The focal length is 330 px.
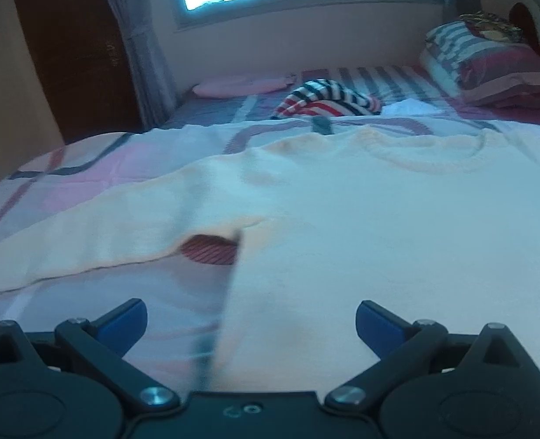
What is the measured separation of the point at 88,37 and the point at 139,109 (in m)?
0.641

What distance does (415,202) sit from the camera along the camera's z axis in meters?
0.254

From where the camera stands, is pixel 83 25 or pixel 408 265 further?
pixel 83 25

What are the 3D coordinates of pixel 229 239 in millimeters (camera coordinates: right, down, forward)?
(-32, 15, 251)

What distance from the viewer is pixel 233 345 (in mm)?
176

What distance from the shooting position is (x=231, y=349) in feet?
0.570

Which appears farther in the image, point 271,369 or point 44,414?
point 271,369

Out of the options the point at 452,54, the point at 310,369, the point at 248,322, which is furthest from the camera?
the point at 452,54

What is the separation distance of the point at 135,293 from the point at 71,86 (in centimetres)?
229.0

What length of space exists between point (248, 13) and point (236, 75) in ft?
1.240

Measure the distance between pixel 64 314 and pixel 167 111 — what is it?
180.5 cm

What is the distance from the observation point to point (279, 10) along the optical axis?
1547 mm

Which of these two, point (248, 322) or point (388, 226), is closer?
point (248, 322)

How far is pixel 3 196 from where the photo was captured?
397 mm

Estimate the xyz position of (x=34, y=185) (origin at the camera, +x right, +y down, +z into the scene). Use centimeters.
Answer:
(-35.8, -5.3, 40.3)

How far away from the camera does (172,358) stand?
176 millimetres

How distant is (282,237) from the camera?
0.241 m

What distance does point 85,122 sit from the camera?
6.550 feet

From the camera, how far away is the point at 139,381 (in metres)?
0.064

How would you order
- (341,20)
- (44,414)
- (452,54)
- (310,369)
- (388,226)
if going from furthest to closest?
1. (341,20)
2. (452,54)
3. (388,226)
4. (310,369)
5. (44,414)

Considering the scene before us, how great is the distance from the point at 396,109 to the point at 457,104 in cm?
32.9

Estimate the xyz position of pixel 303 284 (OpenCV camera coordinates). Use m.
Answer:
(0.022, 0.041, 0.205)

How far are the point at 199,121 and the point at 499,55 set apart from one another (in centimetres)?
129.4
